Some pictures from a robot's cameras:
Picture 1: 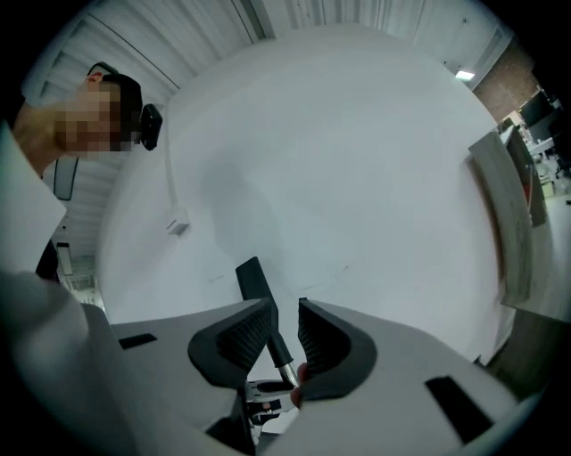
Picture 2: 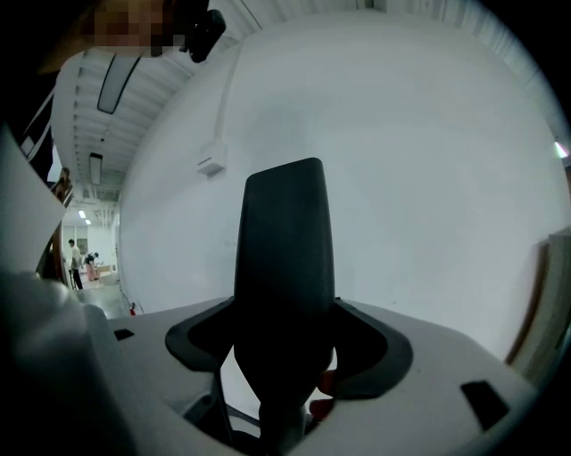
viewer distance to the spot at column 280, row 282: 9.3 cm
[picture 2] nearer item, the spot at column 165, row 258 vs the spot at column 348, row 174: the spot at column 348, row 174
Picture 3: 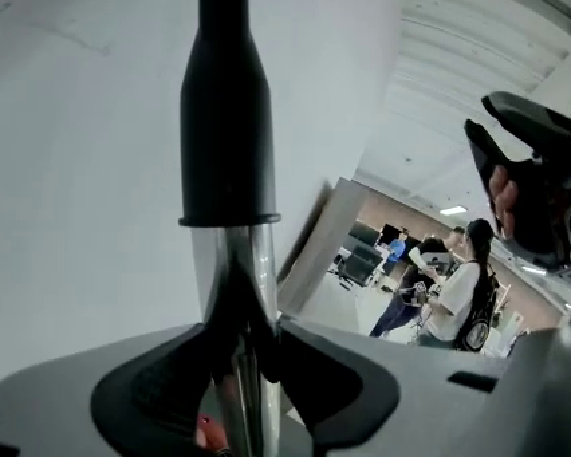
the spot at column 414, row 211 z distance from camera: 571.8 cm
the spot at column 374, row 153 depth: 435.6 cm
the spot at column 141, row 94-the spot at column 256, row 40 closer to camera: the spot at column 141, row 94
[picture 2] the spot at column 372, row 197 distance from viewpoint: 22.3 cm
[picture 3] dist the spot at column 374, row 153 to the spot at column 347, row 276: 281.1 cm
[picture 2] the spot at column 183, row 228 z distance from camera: 44.5 cm
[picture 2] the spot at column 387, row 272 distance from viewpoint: 21.0 cm
